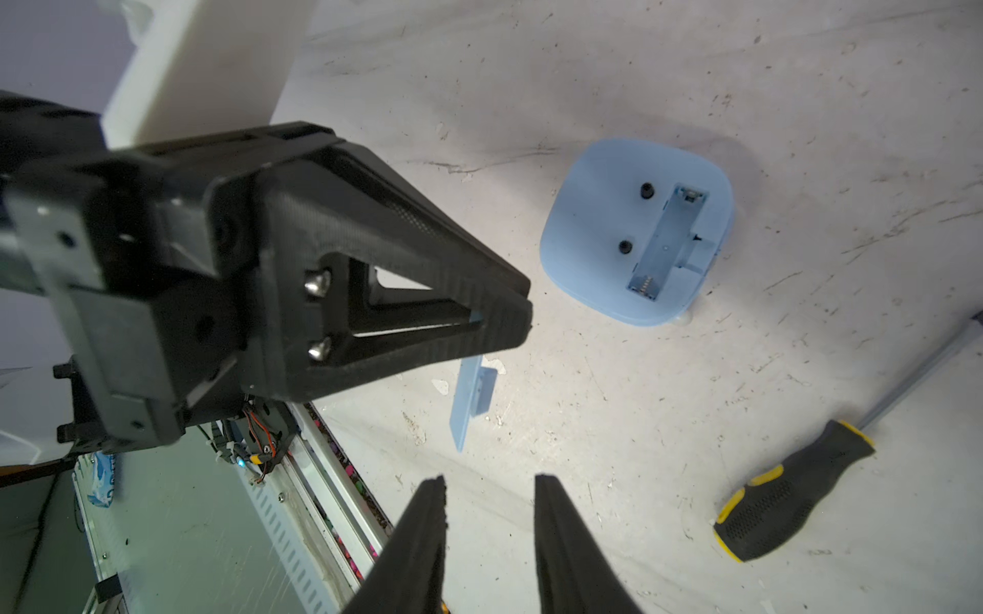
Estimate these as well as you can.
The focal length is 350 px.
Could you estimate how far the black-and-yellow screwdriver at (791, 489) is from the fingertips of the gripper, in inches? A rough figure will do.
7 inches
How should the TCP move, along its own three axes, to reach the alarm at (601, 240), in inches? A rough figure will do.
3 inches right, 1 inch up and 5 inches forward
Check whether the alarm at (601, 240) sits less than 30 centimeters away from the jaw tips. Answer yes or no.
yes
